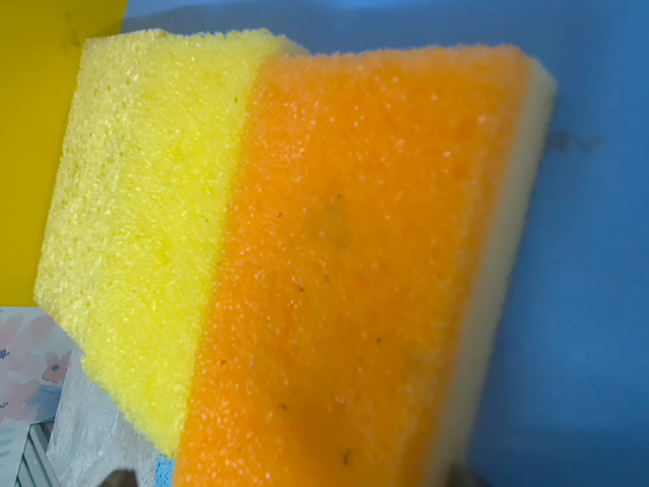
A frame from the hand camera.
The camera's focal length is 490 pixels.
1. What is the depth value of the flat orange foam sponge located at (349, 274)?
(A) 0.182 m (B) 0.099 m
B
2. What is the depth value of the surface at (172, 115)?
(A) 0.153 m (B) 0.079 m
A
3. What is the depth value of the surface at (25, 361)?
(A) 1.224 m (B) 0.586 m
B
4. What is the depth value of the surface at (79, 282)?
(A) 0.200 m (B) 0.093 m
A
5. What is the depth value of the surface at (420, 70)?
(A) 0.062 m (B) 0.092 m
B
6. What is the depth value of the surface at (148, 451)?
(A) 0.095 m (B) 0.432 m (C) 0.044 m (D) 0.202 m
B
